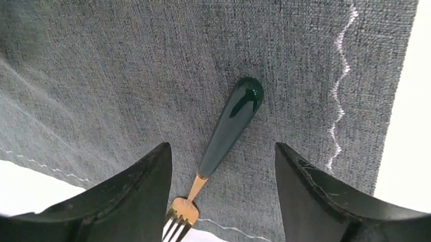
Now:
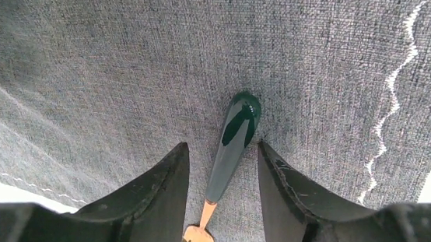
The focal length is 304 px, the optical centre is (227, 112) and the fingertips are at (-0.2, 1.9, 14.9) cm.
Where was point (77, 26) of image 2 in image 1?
[70, 5]
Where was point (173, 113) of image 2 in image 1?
[157, 86]
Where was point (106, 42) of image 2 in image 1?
[96, 20]
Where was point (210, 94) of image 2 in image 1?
[186, 65]
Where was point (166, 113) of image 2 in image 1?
[152, 87]
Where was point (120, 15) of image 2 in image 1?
out of view
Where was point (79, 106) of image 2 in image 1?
[78, 84]
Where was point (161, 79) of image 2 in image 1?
[144, 53]
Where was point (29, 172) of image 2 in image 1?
[40, 153]
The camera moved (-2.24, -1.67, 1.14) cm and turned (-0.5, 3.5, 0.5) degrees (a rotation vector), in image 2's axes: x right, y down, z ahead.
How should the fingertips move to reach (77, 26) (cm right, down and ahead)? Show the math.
In image 1: (70, 5)
Lens distortion: small
With the camera's turn undone = (70, 5) rotated by (0.5, -3.5, -0.5) degrees = (44, 0)
Shift in x = 44 - 77 = -33 px
Pixels from centre = 44 - 227 = -183 px
Depth = (focal length * move right - pixels from centre * move ahead) / shift = (304 * (-2.24) - (-183) * 1.14) / (-33) = (-680.96 - (-208.62)) / (-33) = -472.34 / (-33) = 14.3 cm
Right of the camera = (x - centre x) * depth / focal length = (77 - 227) * 14.3 / 304 = -7.1 cm
Down from the camera = (y - centre y) * depth / focal length = (26 - 112) * 14.3 / 304 = -4.0 cm
From the fingertips = (right, down, depth) - fingertips = (-7.1, -4.0, 14.3) - (-0.2, 1.9, 14.9) = (-6.9, -5.9, -0.6) cm
Would closing now pinch that exact spot? no
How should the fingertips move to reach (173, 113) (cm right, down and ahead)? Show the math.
In image 1: (157, 86)
Lens distortion: small
With the camera's turn undone = (157, 86) rotated by (0.5, -3.5, -0.5) degrees = (137, 84)
Shift in x = 137 - 173 = -36 px
Pixels from centre = 137 - 227 = -90 px
Depth = (focal length * move right - pixels from centre * move ahead) / shift = (304 * (-2.24) - (-90) * 1.14) / (-36) = (-680.96 - (-102.6)) / (-36) = -578.36 / (-36) = 16.1 cm
Right of the camera = (x - centre x) * depth / focal length = (173 - 227) * 16.1 / 304 = -2.9 cm
Down from the camera = (y - centre y) * depth / focal length = (113 - 112) * 16.1 / 304 = 0.1 cm
From the fingertips = (right, down, depth) - fingertips = (-2.9, 0.1, 16.1) - (-0.2, 1.9, 14.9) = (-2.7, -1.8, 1.2) cm
Would closing now pinch that exact spot? no
